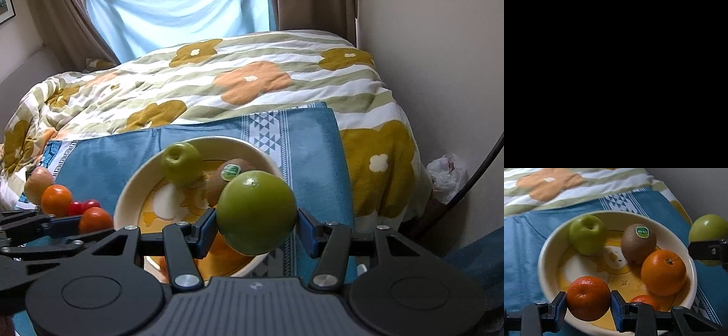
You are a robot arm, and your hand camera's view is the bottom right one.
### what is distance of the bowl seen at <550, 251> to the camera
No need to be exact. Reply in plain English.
Looks like 0.25 m.

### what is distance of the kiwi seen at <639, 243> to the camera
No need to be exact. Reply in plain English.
Looks like 0.25 m.

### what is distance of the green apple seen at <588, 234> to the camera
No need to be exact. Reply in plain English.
Looks like 0.25 m.

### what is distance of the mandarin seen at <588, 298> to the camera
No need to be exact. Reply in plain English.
Looks like 0.13 m.

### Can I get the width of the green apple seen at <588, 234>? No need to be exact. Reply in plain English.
It's about 0.05 m across.

